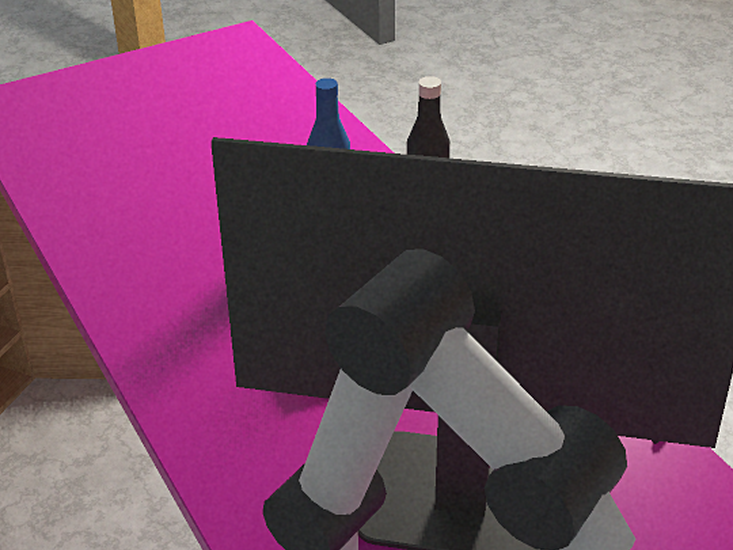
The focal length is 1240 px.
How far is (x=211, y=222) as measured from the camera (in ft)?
5.955

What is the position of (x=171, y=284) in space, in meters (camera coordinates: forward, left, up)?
(1.698, 0.268, -0.013)

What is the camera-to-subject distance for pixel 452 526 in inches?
52.72

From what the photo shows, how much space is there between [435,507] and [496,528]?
70 millimetres

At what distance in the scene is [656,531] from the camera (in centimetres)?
134.4

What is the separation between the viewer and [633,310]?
1176mm

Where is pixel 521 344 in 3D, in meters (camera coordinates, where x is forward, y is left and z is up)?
(1.226, -0.153, -0.068)

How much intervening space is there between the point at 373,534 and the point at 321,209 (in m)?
0.379

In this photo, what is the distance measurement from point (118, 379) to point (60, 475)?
3.715 feet

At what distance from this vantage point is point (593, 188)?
1103 millimetres

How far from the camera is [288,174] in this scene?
115.6 cm

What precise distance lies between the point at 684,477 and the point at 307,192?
56.9 cm

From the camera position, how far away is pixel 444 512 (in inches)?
53.32

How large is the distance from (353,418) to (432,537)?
0.400m

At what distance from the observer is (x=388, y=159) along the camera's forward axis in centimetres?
112.5

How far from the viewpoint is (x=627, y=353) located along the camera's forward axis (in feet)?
3.964

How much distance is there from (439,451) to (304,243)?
0.274 meters

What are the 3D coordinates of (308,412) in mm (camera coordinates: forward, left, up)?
(1496, 70, -166)
